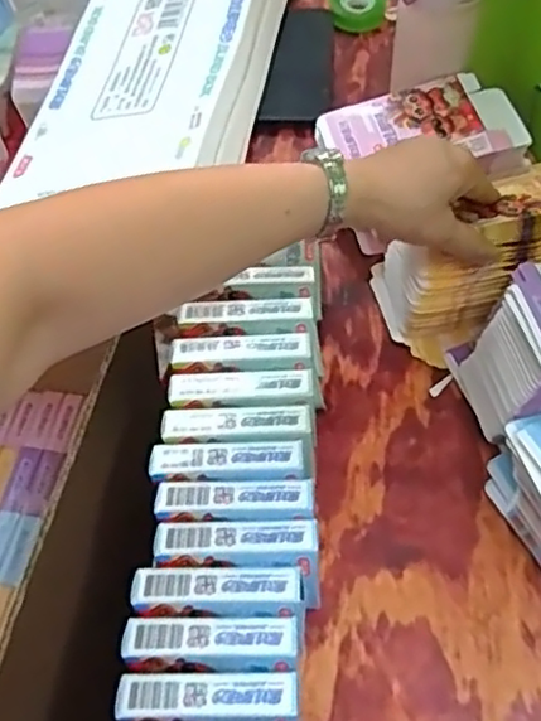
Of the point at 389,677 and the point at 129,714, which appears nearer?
the point at 129,714

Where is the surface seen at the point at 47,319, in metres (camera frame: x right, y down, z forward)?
(-0.095, -0.018, 0.331)

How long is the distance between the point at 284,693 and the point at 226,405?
0.548ft

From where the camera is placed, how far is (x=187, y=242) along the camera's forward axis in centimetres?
38.1

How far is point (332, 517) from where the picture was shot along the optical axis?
51.1 cm

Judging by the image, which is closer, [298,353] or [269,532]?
[269,532]

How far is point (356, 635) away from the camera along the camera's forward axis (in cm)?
47.5

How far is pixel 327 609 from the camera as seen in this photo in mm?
484

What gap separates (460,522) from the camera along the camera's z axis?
1.658 feet

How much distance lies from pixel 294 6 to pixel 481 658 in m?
0.635

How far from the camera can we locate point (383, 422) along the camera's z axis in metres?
0.543

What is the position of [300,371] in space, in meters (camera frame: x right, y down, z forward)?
(0.020, 0.006, 0.489)

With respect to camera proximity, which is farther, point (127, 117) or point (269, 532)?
point (127, 117)

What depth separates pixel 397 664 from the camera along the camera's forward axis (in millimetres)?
467

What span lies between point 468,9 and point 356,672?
46.3 centimetres

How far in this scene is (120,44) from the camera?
0.703 meters

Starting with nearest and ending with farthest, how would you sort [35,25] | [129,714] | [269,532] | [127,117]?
[129,714] → [269,532] → [127,117] → [35,25]

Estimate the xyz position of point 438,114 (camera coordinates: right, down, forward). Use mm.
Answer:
(132, -194, 577)

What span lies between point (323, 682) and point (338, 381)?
20.0 cm

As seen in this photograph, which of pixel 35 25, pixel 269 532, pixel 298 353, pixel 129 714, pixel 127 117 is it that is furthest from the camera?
pixel 35 25

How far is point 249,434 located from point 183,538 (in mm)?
72

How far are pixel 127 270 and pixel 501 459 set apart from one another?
29.4 centimetres

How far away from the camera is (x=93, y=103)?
0.671 meters
